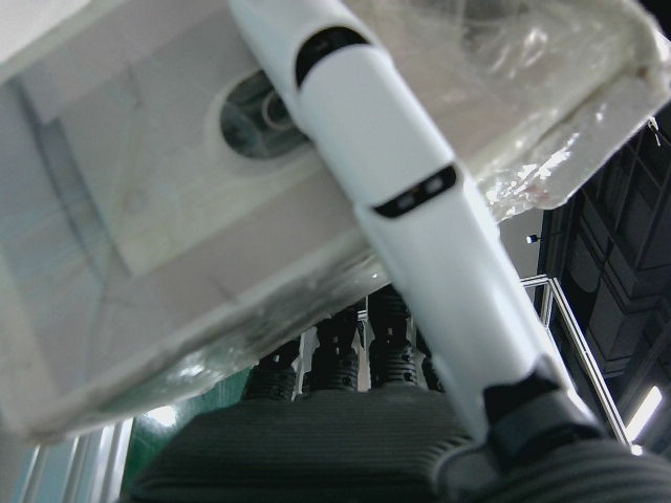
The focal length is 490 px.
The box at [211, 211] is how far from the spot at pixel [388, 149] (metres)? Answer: 0.046 metres.
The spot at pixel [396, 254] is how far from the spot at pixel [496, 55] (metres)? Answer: 0.055 metres.
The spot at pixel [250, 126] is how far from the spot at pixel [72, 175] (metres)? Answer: 0.049 metres.
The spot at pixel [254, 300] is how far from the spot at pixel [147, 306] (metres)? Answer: 0.025 metres.
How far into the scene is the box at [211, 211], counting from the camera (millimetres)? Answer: 106 millimetres.
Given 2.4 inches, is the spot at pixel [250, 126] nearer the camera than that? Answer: Nope.
